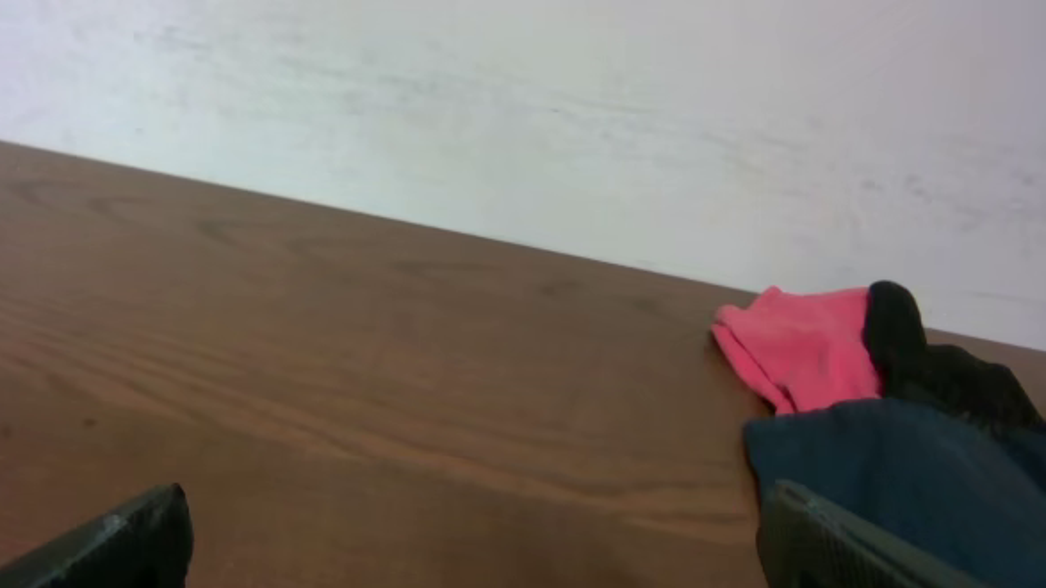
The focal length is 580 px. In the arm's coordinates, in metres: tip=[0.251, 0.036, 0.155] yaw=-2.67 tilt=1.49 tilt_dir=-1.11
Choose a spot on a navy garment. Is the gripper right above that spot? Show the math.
Navy garment: pixel (893, 460)
Where the gripper would land: below the picture
Offset right in the picture ≈ 0.252 m
Offset up in the picture ≈ 0.176 m
Picture right, in the arm's axes = (cos(yaw), sin(yaw)) = (cos(-2.67), sin(-2.67)) = (-0.891, -0.454)
Picture up, in the arm's axes = (-sin(yaw), cos(yaw)) = (0.454, -0.891)
Move = offset right × picture right + offset up × picture up = 0.252 × (-0.891, -0.454) + 0.176 × (0.454, -0.891) = (-0.145, -0.271) m
New position = tip + move = (0.251, 0.036) + (-0.145, -0.271) = (0.106, -0.235) m
Distance to move = √((-0.145)² + (-0.271)²) = 0.307 m
Lined up (within 0.02 m)? 0.307 ≥ 0.02, so no
